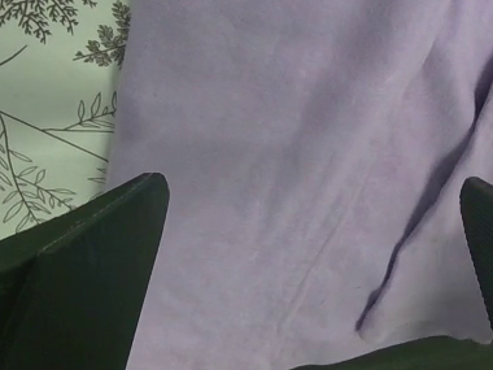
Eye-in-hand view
Sideways, where's the purple cloth at (392, 3) compared to the fingertips? Give it in centimetres.
Answer: 3.0 centimetres right
Tell me the distance between the camera and the purple cloth at (392, 3). Give it in centimetres.
Answer: approx. 18.8 centimetres
